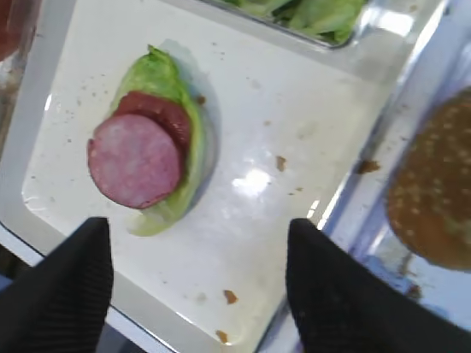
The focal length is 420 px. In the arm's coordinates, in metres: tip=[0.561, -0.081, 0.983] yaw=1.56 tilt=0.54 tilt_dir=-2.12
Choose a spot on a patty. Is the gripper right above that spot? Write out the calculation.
Patty: pixel (135, 161)
Spot straight below the gripper: (312, 150)
Error right in the image ~ -0.104 m
Error up in the image ~ -0.009 m
Image right, in the arm's axes = (cos(yaw), sin(yaw)) = (cos(1.56), sin(1.56)) = (0.011, 1.000)
Image up, in the arm's axes = (-sin(yaw), cos(yaw)) = (-1.000, 0.011)
Move = error right * image right + error up * image up = -0.104 * (0.011, 1.000) + (-0.009) * (-1.000, 0.011) = (0.008, -0.104) m
Target = tip + move = (0.561, -0.081) + (0.008, -0.104) = (0.569, -0.185) m
Length of the move = sqrt(0.008**2 + (-0.104)**2) = 0.104 m
Lined up (within 0.02 m)? 0.104 >= 0.02, so no
